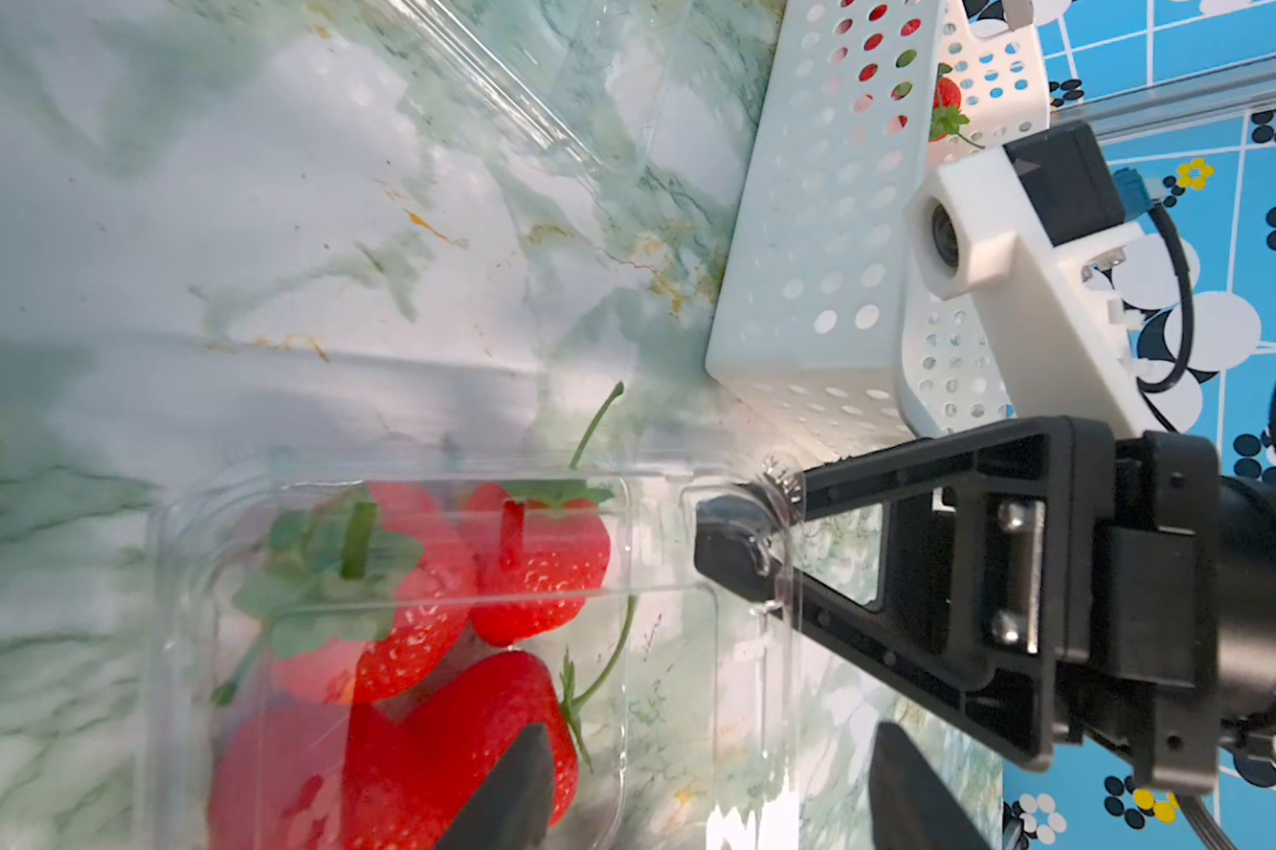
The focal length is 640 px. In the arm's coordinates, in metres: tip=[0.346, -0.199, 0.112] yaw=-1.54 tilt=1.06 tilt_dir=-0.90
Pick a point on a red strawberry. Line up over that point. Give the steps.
Red strawberry: pixel (326, 821)
Where the gripper would land: (431, 668)
Offset right in the image: about -0.023 m
Offset up in the image: about -0.018 m
Image right, in the arm's axes = (cos(yaw), sin(yaw)) = (cos(-1.54), sin(-1.54)) = (0.031, -1.000)
Image up, in the arm's axes = (-sin(yaw), cos(yaw)) = (1.000, 0.031)
Move = offset right * image right + offset up * image up = -0.023 * (0.031, -1.000) + (-0.018) * (1.000, 0.031) = (-0.019, 0.022) m
New position = tip + move = (0.346, -0.199) + (-0.019, 0.022) = (0.327, -0.177) m
Distance to move = sqrt((-0.019)^2 + 0.022^2) = 0.029 m
Lined up to begin with (within 0.02 m)? 0.029 >= 0.02, so no
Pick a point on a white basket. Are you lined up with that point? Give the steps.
White basket: pixel (862, 363)
Where the gripper would land: (431, 668)
Offset right in the image: about 0.115 m
Offset up in the image: about 0.067 m
Image right, in the arm's axes = (cos(yaw), sin(yaw)) = (cos(-1.54), sin(-1.54)) = (0.031, -1.000)
Image up, in the arm's axes = (-sin(yaw), cos(yaw)) = (1.000, 0.031)
Move = offset right * image right + offset up * image up = 0.115 * (0.031, -1.000) + 0.067 * (1.000, 0.031) = (0.071, -0.113) m
New position = tip + move = (0.346, -0.199) + (0.071, -0.113) = (0.417, -0.312) m
Distance to move = sqrt(0.071^2 + (-0.113)^2) = 0.133 m
Lined up (within 0.02 m)? 0.133 >= 0.02, so no
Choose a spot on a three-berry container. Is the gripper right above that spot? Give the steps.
Three-berry container: pixel (396, 614)
Where the gripper would land: (431, 668)
Offset right in the image: about -0.010 m
Offset up in the image: about 0.012 m
Image right, in the arm's axes = (cos(yaw), sin(yaw)) = (cos(-1.54), sin(-1.54)) = (0.031, -1.000)
Image up, in the arm's axes = (-sin(yaw), cos(yaw)) = (1.000, 0.031)
Move = offset right * image right + offset up * image up = -0.010 * (0.031, -1.000) + 0.012 * (1.000, 0.031) = (0.012, 0.010) m
New position = tip + move = (0.346, -0.199) + (0.012, 0.010) = (0.358, -0.189) m
Distance to move = sqrt(0.012^2 + 0.010^2) = 0.016 m
Lined up (within 0.02 m)? 0.016 < 0.02, so yes
